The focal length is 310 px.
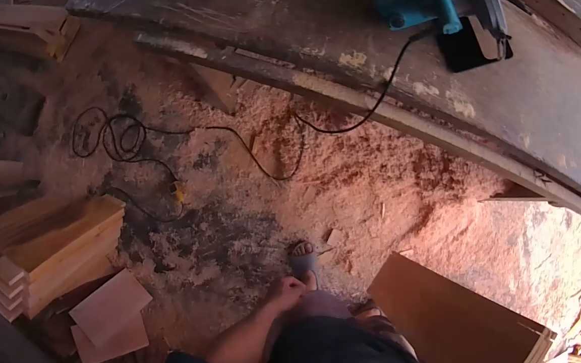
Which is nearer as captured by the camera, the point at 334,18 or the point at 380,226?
the point at 334,18

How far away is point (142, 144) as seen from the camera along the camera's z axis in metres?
1.362

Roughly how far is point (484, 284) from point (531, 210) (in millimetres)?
507

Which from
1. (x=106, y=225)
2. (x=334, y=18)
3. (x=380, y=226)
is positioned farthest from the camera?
(x=380, y=226)

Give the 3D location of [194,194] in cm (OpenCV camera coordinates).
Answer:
(-43.7, 6.0, 136.9)

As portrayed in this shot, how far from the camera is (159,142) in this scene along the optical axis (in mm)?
1360

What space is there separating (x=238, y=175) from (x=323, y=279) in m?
0.595

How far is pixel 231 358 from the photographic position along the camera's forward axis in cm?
39.8

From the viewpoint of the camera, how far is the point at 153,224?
53.31 inches

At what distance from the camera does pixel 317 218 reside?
4.350ft

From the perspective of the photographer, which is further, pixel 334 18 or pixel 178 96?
pixel 178 96

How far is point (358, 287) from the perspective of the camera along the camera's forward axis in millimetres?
1332

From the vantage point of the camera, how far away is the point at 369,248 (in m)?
1.317

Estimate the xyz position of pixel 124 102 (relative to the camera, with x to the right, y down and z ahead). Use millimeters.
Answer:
(-860, -395, 1394)

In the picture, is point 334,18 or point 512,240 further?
point 512,240

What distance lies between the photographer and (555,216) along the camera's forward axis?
4.400ft

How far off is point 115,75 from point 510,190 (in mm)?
1901

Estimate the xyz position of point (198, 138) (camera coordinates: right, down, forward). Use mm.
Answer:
(-421, -192, 1368)

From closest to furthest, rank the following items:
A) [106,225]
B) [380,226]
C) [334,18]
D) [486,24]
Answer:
[486,24]
[334,18]
[106,225]
[380,226]

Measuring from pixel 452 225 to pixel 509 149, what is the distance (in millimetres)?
856

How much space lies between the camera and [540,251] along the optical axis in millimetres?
1320

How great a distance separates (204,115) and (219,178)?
11.67 inches

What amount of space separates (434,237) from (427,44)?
1038mm
